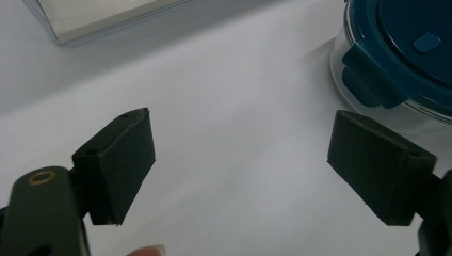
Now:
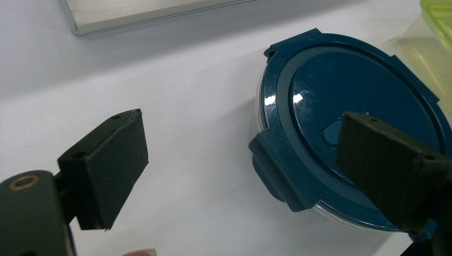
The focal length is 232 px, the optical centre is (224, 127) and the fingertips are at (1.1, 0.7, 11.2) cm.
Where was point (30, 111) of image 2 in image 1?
[18, 128]
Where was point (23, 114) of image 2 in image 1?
[12, 131]
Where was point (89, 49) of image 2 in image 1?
[72, 57]
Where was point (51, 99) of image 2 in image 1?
[39, 113]
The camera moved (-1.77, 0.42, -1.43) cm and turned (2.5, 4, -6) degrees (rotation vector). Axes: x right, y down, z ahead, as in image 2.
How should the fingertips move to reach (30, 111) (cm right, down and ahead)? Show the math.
Match in image 1: (18, 128)
Lens distortion: small
Corrected for the turn = (18, 128) rotated by (-2.5, -4, 6) degrees = (-12, 115)
Parallax in x = -12 - 30 = -42 px
Pixels from centre = -12 - 224 = -236 px
Depth = (focal length * move right - pixels from centre * move ahead) / parallax = (232 * (-1.77) - (-236) * (-1.43)) / (-42) = (-410.64 - 337.48) / (-42) = -748.12 / (-42) = 17.8 cm
Right of the camera ~ -15.1 cm
Down from the camera ~ -1.3 cm
Offset = (right, down, depth) - fingertips = (-15.1, -1.3, 17.8) - (1.1, 0.7, 11.2) = (-16.2, -2.0, 6.6) cm
If I closed now, would that point be between the fingertips? no
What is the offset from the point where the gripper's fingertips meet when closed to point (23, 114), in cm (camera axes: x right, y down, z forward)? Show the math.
Match in image 1: (12, 131)
Lens distortion: small
Corrected for the turn = (12, 131) rotated by (-2.5, -4, 6) degrees = (-19, 117)
Parallax in x = -19 - 23 = -42 px
Pixels from centre = -19 - 224 = -243 px
Depth = (focal length * move right - pixels from centre * move ahead) / parallax = (232 * (-1.77) - (-243) * (-1.43)) / (-42) = (-410.64 - 347.49) / (-42) = -758.13 / (-42) = 18.1 cm
Right of the camera ~ -15.9 cm
Down from the camera ~ -1.0 cm
Offset = (right, down, depth) - fingertips = (-15.9, -1.0, 18.1) - (1.1, 0.7, 11.2) = (-17.0, -1.7, 6.9) cm
If I closed now, would that point be between the fingertips? no
